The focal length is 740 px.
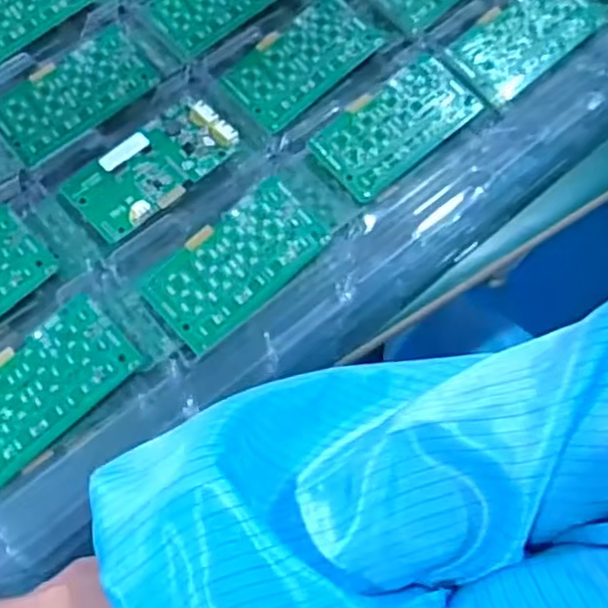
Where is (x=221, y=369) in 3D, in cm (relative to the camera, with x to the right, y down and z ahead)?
(-4.2, 3.2, 36.1)

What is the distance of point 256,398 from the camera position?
315mm

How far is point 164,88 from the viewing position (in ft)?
1.357

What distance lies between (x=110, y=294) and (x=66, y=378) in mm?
48

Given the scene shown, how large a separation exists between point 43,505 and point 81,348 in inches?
2.88

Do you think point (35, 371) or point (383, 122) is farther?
point (383, 122)

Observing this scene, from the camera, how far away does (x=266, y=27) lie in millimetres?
442

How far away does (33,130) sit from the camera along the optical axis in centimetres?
39.4

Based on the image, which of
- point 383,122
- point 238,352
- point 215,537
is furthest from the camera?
point 383,122

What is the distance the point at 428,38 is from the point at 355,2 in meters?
0.051

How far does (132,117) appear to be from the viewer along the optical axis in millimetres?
406

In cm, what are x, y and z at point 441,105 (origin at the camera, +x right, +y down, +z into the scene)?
(7.4, -11.1, 42.5)

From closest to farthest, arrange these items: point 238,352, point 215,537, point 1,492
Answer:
point 215,537
point 1,492
point 238,352

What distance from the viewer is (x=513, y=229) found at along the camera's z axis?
0.493 meters

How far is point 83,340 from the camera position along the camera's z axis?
1.128 feet

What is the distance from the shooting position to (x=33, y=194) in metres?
0.378

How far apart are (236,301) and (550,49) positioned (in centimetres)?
24.9

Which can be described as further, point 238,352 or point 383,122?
point 383,122

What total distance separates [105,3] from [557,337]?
0.322 metres

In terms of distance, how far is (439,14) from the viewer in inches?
18.04

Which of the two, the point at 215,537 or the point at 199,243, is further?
the point at 199,243

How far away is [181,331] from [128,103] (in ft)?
0.467

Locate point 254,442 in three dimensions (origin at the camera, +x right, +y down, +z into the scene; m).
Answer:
(-0.022, 0.055, 0.299)
